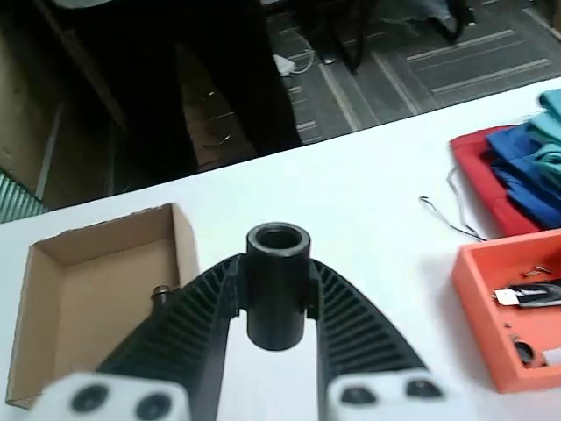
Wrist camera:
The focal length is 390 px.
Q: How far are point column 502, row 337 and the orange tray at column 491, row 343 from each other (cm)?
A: 2.1cm.
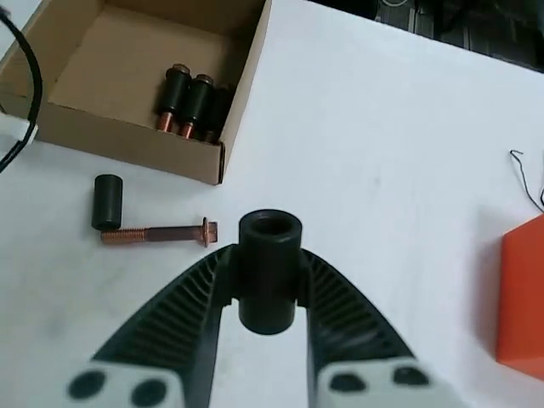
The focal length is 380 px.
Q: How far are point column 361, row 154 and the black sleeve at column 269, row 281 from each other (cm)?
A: 21.1cm.
